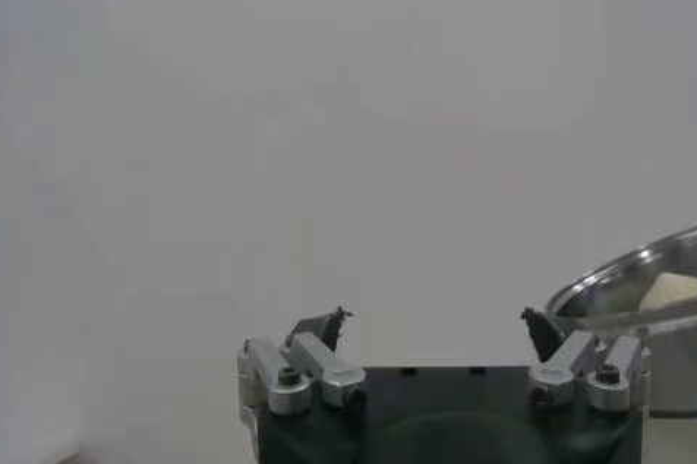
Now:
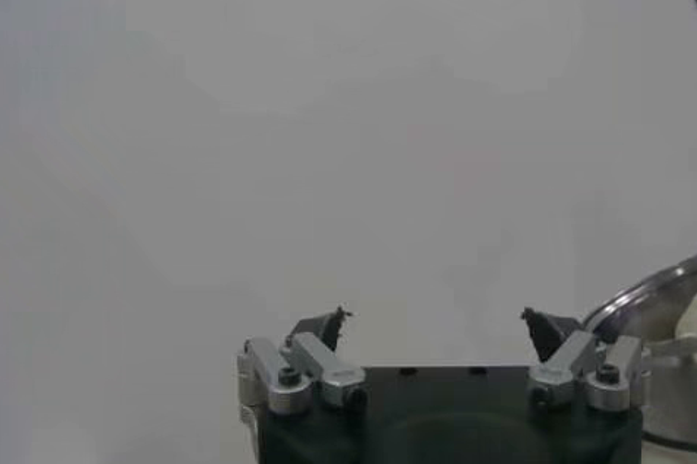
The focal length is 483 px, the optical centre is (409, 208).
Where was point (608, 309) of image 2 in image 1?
[576, 288]
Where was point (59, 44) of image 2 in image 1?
[30, 15]
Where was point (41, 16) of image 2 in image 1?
out of view
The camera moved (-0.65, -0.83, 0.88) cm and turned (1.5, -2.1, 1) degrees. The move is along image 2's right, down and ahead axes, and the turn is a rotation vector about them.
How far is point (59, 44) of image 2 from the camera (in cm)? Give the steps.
Same point in image 1: (30, 15)
Lens distortion: small
With the camera's turn undone = (30, 15) rotated by (-1.5, 2.1, -1) degrees = (58, 41)
Parallax in y = 41 − 44 = -3 px, too small to triangulate
Depth ≈ 69.0 cm
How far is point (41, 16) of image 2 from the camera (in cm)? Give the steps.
Same point in image 1: out of view, so can't triangulate
Depth ≈ 69.0 cm
